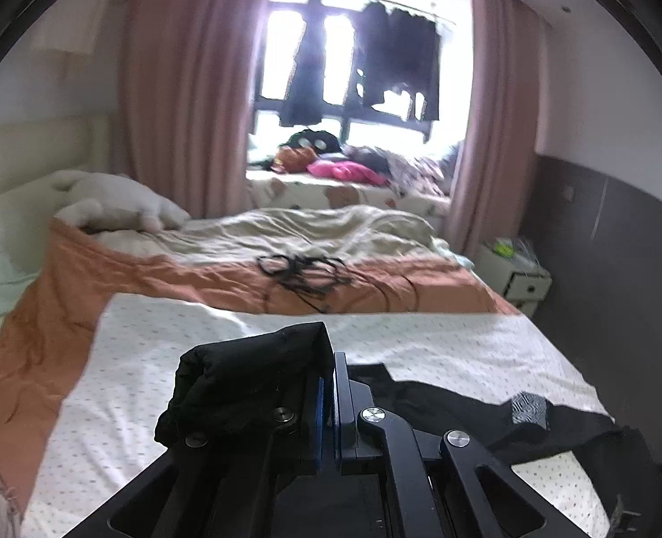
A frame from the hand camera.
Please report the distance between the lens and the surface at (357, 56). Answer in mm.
1463 millimeters

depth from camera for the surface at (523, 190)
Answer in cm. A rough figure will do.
144 centimeters

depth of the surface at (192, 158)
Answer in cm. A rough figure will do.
115 centimeters

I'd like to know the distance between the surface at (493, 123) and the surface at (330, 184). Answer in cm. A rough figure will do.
103 centimeters

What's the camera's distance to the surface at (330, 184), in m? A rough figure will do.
1.46 meters

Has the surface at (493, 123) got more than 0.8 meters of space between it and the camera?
yes

